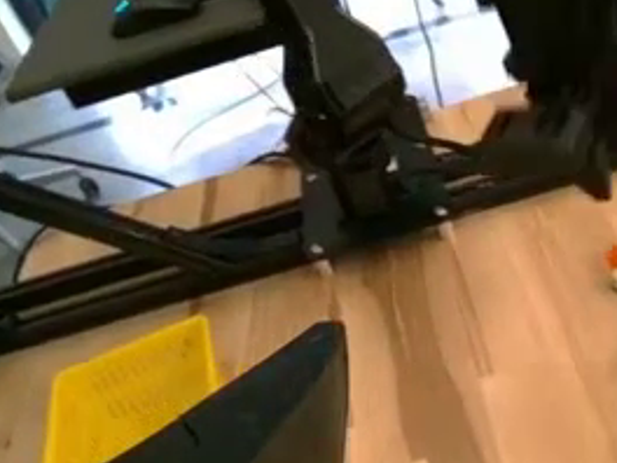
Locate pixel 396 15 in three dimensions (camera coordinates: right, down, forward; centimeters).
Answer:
(34.9, -85.0, 294.4)

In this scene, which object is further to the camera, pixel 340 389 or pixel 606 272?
pixel 606 272

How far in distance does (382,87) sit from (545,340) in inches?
8.82

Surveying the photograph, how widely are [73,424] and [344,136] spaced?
0.273 metres

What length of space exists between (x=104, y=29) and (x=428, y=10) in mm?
2071

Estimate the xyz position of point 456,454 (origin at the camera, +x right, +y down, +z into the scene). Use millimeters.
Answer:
(92, 137, 458)

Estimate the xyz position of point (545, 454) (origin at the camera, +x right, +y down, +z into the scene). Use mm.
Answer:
(141, 133, 435)

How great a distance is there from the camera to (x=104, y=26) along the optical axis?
1082mm

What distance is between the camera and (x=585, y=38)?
0.366 metres

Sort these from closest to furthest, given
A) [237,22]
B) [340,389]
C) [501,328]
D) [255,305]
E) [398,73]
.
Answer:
[340,389] < [501,328] < [398,73] < [255,305] < [237,22]

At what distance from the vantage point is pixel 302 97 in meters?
0.572

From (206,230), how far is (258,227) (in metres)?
0.053

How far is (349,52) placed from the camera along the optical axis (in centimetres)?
55.7

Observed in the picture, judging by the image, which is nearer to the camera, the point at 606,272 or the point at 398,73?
the point at 606,272

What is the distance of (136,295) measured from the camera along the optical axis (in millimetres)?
673

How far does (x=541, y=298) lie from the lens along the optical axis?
1.733 ft

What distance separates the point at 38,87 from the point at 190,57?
0.626 ft

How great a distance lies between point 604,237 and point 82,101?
0.720 meters

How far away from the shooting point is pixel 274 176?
2.538 ft

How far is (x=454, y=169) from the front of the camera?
648 mm

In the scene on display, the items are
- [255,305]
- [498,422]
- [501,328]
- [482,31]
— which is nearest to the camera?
[498,422]

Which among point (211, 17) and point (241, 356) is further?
point (211, 17)

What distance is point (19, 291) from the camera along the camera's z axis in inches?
28.39
